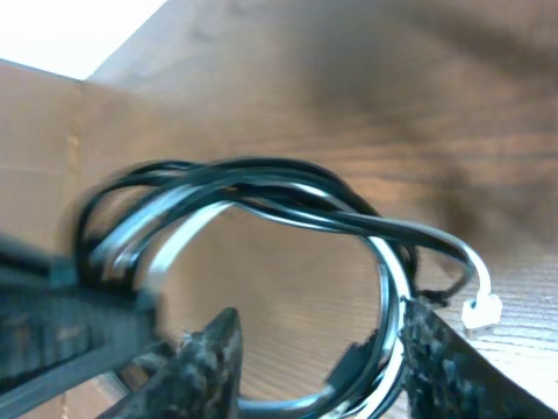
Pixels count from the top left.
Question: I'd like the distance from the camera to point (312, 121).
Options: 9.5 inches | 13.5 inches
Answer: 13.5 inches

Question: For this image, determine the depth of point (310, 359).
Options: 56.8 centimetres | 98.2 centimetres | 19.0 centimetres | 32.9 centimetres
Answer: 32.9 centimetres

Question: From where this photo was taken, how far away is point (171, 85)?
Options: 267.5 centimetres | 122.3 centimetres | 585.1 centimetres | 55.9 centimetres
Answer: 55.9 centimetres

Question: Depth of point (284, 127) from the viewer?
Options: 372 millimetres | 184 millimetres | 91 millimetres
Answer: 372 millimetres

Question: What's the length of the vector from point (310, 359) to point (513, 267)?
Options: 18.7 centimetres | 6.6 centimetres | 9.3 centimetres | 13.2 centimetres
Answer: 18.7 centimetres

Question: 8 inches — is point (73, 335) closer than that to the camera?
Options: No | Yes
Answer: Yes

